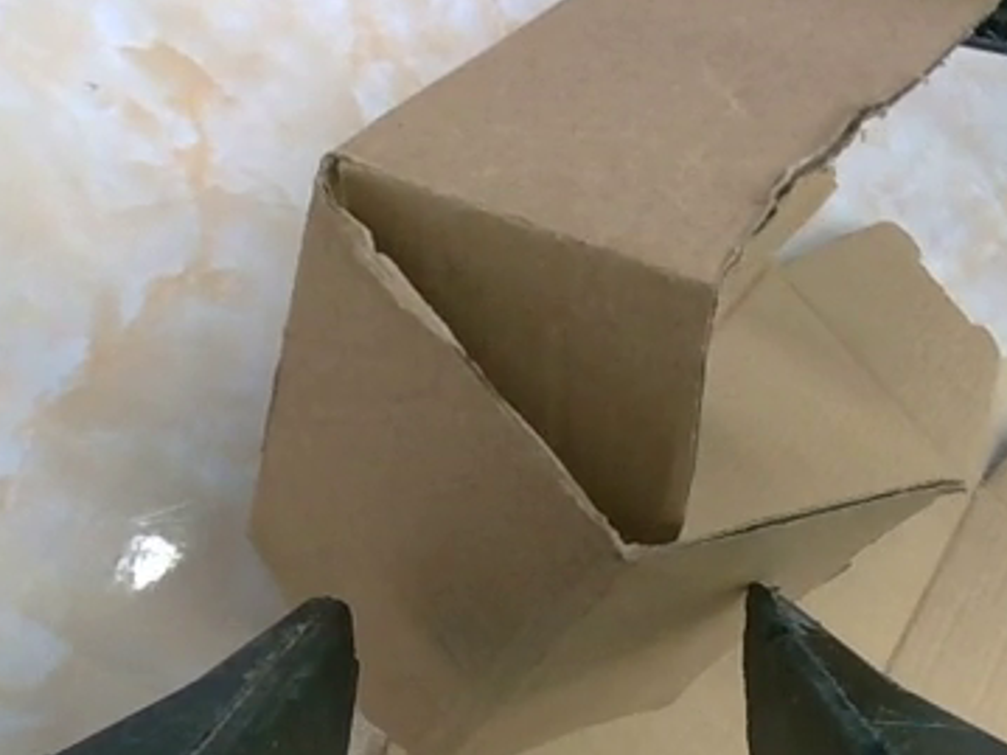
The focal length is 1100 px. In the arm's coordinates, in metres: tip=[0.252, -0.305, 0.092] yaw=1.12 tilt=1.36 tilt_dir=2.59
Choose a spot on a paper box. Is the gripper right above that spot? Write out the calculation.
Paper box: at (562, 422)
Spot straight below the gripper: (543, 622)
Offset right in the image ≈ -0.015 m
Offset up in the image ≈ 0.008 m
Image right, in the arm's axes = (cos(yaw), sin(yaw)) = (cos(1.12), sin(1.12)) = (0.436, 0.900)
Image up, in the arm's axes = (-sin(yaw), cos(yaw)) = (-0.900, 0.436)
Move = offset right · image right + offset up · image up = -0.015 · (0.436, 0.900) + 0.008 · (-0.900, 0.436) = (-0.014, -0.010) m
Target = tip + move = (0.252, -0.305) + (-0.014, -0.010) = (0.238, -0.315) m
Length of the move = √((-0.014)² + (-0.010)²) = 0.017 m
Lined up (within 0.02 m)? 0.017 < 0.02, so yes
